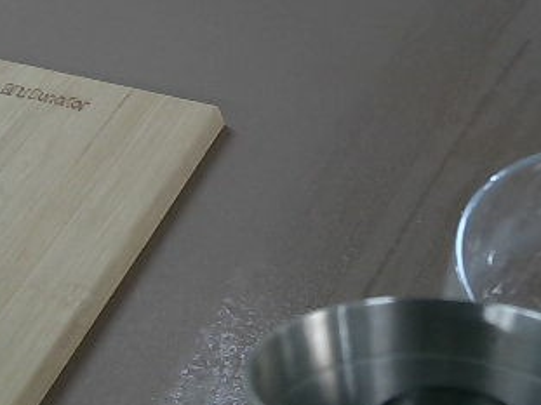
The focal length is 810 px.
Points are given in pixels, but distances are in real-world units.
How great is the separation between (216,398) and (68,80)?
0.251 meters

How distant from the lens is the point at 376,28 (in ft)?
1.744

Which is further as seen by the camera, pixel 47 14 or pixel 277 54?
pixel 47 14

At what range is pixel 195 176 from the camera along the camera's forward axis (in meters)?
0.486

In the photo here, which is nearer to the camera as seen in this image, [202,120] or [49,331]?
[49,331]

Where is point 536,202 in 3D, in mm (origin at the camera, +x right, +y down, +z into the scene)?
(71, 0, 212)

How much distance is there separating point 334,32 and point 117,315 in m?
0.236

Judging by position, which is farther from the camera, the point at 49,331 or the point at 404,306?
the point at 49,331

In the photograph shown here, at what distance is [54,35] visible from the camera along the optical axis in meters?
0.606

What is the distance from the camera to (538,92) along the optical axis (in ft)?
1.523

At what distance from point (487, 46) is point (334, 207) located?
15.2 cm

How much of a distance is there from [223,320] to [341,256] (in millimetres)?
70

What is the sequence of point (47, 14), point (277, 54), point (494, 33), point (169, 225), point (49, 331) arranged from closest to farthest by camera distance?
point (49, 331)
point (169, 225)
point (494, 33)
point (277, 54)
point (47, 14)

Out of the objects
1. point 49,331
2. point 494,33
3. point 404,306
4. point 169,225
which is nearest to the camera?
point 404,306

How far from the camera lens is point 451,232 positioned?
41.9cm

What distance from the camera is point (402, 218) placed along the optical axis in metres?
0.432

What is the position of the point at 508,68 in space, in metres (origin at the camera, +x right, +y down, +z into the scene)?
(0.145, -0.082, 0.482)

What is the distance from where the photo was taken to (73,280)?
0.437 metres

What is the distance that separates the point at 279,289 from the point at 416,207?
3.40 inches

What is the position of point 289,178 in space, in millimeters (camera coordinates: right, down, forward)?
(11, -14, 468)

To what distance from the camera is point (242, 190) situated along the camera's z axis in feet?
1.545

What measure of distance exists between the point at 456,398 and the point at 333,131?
297mm

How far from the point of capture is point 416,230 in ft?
1.394
